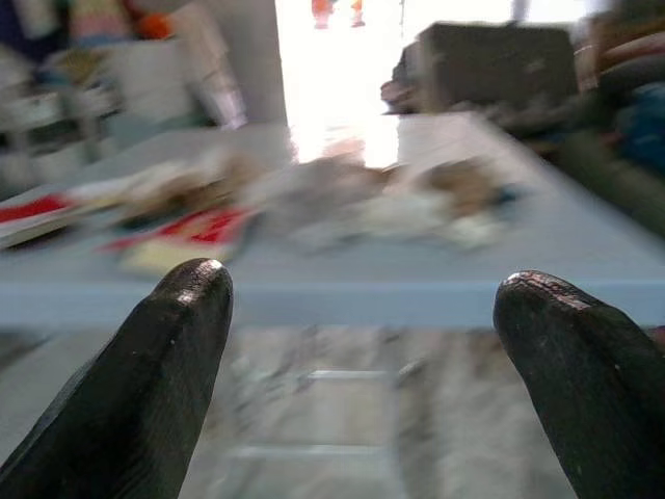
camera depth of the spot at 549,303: 8 cm.
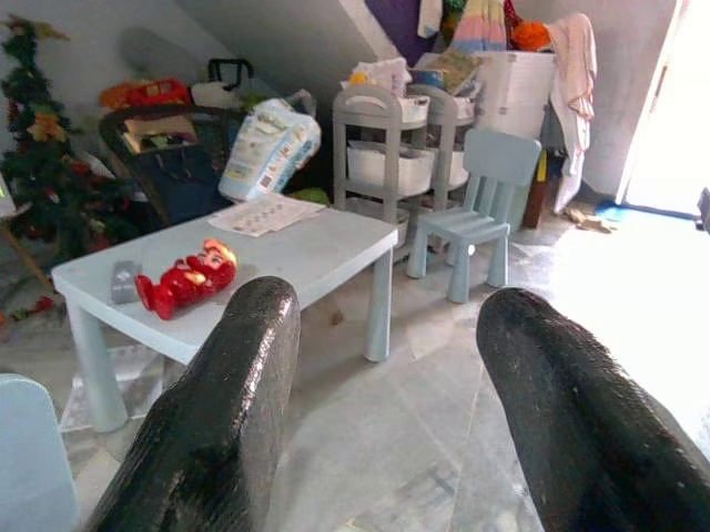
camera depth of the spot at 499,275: 187 cm.
